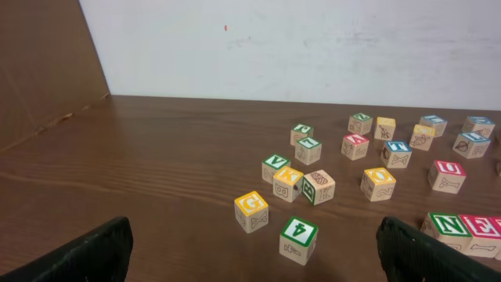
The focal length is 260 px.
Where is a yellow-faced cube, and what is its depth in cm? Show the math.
Pixel: (378, 183)
Edge pixels: (361, 184), (394, 184)
Apparent span = 394 - 361 = 33 px
True span ~ 4.0 cm
Depth = focal length * true span / apparent span = 260 * 4.0 / 33 = 31.5 cm
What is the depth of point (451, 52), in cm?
50.3
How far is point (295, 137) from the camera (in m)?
0.436
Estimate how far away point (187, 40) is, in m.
0.593
